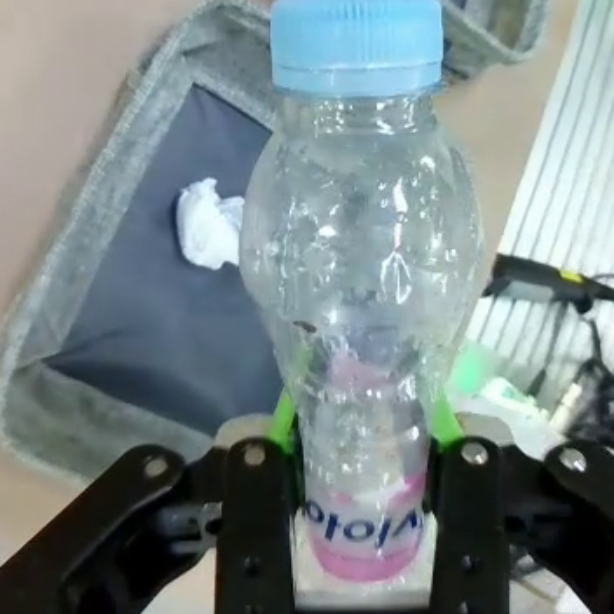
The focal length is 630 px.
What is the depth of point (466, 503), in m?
0.10
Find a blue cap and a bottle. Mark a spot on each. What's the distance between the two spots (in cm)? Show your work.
Blue cap: pixel (339, 42), depth ~ 9.8 cm
Bottle: pixel (361, 217), depth ~ 10.0 cm
Gap across the image ~ 2.8 cm
Depth gap = 10.0 - 9.8 = 0.2 cm
Straight-line distance = sqrt(gap across the image**2 + depth gap**2) = sqrt(2.8**2 + 0.2**2) = 2.8 cm
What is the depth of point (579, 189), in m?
0.78
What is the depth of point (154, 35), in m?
0.40
